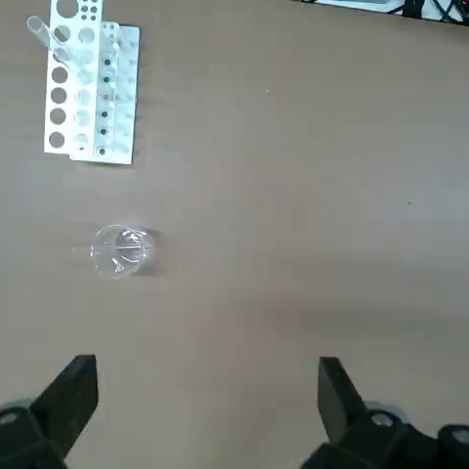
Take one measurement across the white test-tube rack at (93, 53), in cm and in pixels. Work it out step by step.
True span: about 14.1 cm
Edges: (47, 82), (137, 82)
Span in the image = 137 - 47 = 90 px
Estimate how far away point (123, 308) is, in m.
0.643
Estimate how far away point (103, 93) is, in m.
0.606
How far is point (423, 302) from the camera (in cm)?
64.7
